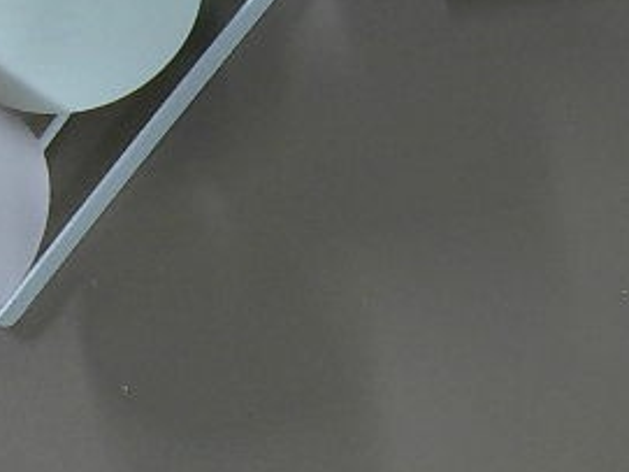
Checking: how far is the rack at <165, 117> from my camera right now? around 39.5 cm
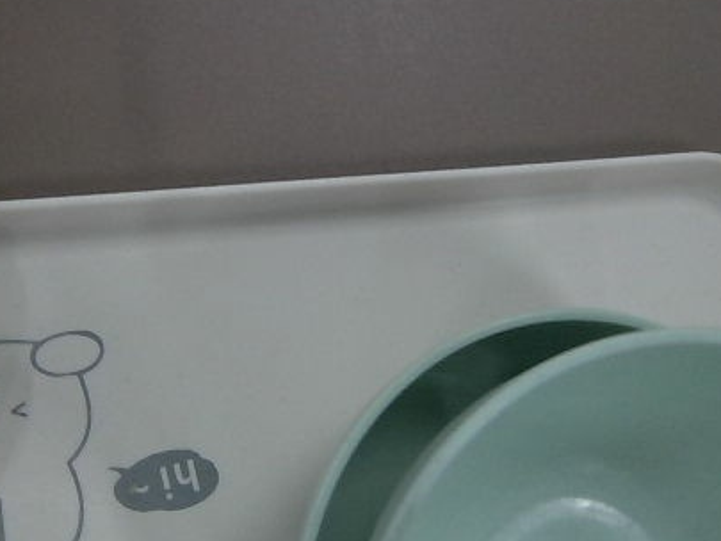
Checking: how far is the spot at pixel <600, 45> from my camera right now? around 27.8 cm
